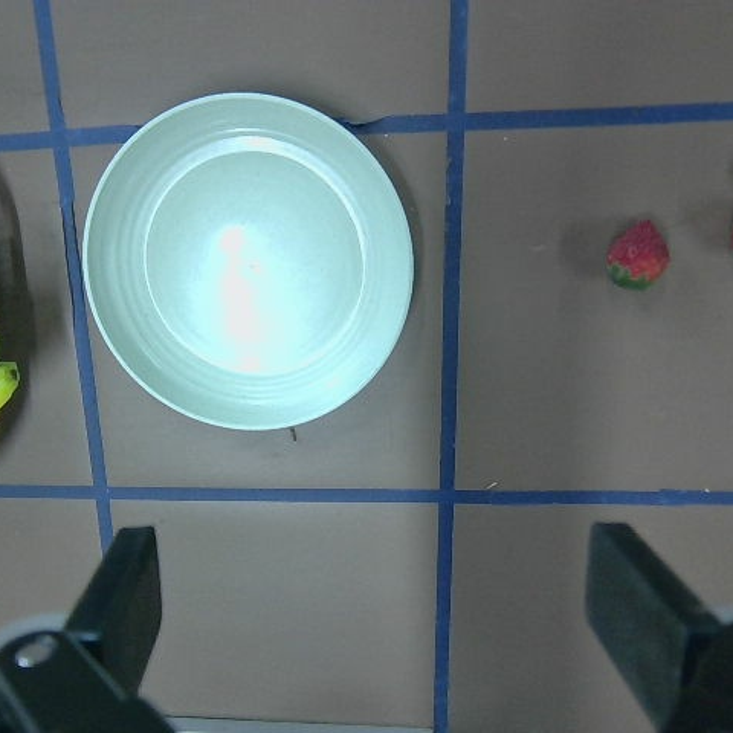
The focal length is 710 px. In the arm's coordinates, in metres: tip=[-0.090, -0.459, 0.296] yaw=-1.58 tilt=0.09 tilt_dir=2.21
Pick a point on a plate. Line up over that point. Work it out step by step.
Plate: at (249, 251)
Spot straight below the gripper: (381, 309)
Offset right in the image ≈ -0.080 m
Offset up in the image ≈ 0.035 m
Image right, in the arm's axes = (cos(yaw), sin(yaw)) = (cos(-1.58), sin(-1.58)) = (-0.009, -1.000)
Image up, in the arm's axes = (-sin(yaw), cos(yaw)) = (1.000, -0.009)
Move = offset right * image right + offset up * image up = -0.080 * (-0.009, -1.000) + 0.035 * (1.000, -0.009) = (0.036, 0.080) m
Goal = tip + move = (-0.090, -0.459) + (0.036, 0.080) = (-0.054, -0.379) m
Length of the move = sqrt(0.036^2 + 0.080^2) = 0.088 m
Lined up before moving (within 0.02 m)? 0.088 >= 0.02, so no
